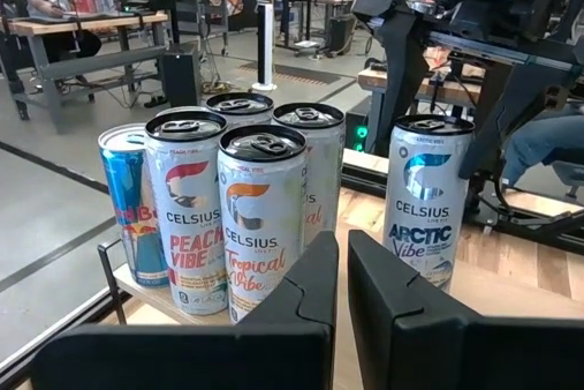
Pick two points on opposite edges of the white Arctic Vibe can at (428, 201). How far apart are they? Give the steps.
Real size ≈ 5.5 cm
Edge pixels: (386, 197), (464, 205)
Size in the image = √((464 − 386)² + (205 − 197)²) = 78 px
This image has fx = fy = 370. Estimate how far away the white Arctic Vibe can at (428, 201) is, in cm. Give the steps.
Distance from the camera = focal length × real size / size in the image = 370 × 5.5 / 78 = 26.1 cm
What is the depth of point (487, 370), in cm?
3.6
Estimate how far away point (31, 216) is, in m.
2.114
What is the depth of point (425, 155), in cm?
24.6
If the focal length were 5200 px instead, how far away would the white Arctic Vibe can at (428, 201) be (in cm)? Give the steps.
Distance from the camera = focal length × real size / size in the image = 5200 × 5.5 / 78 = 366.7 cm
